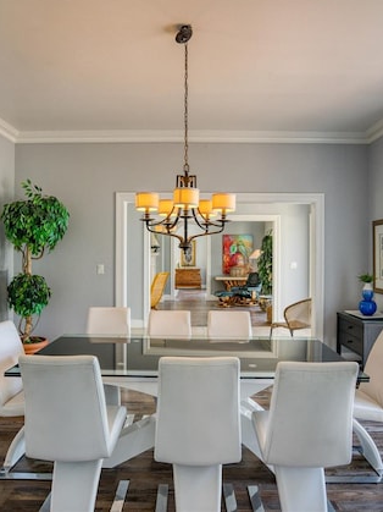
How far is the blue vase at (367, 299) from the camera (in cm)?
412.1
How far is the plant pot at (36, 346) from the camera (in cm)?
407.4
